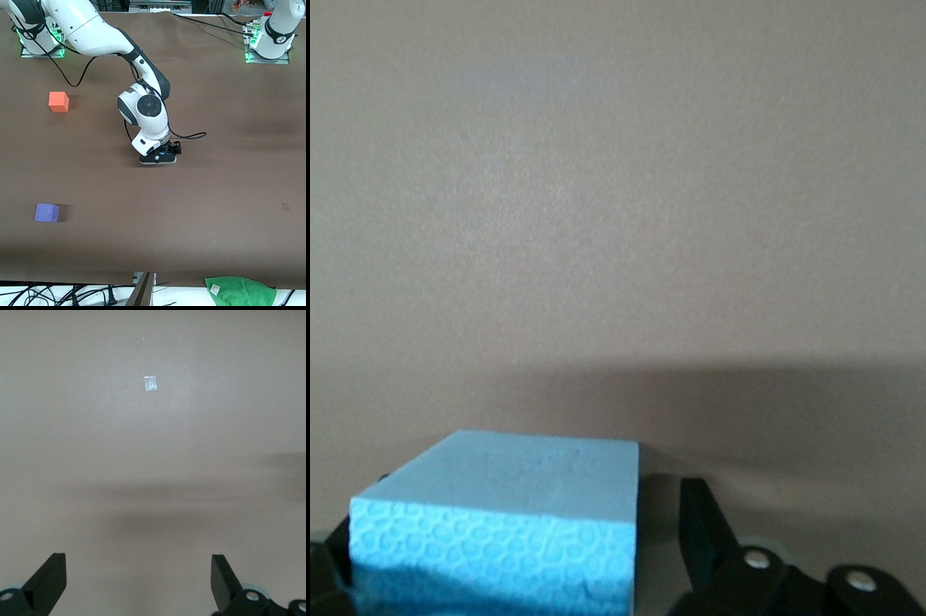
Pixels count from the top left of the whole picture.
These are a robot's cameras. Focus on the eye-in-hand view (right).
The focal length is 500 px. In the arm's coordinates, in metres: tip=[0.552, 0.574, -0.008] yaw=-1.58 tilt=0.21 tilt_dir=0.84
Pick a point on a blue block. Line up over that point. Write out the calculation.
Blue block: pixel (508, 520)
Spot straight below the gripper: (549, 490)
Gap right in the image: about 0.006 m (measured parallel to the ground, though from here the point appears left of the landing spot)
Gap up in the image: about 0.016 m (measured parallel to the ground, though from here the point appears below the landing spot)
Image right, in the arm's axes = (cos(yaw), sin(yaw)) = (cos(-1.58), sin(-1.58)) = (-0.009, -1.000)
Image up, in the arm's axes = (-sin(yaw), cos(yaw)) = (1.000, -0.009)
Move = gap right * image right + gap up * image up = 0.006 * (-0.009, -1.000) + 0.016 * (1.000, -0.009) = (0.016, -0.006) m
Target = tip + move = (0.552, 0.574) + (0.016, -0.006) = (0.568, 0.568) m
Distance to move = sqrt(0.016^2 + (-0.006)^2) = 0.017 m
Already lined up (within 0.02 m)? 0.017 < 0.02, so yes
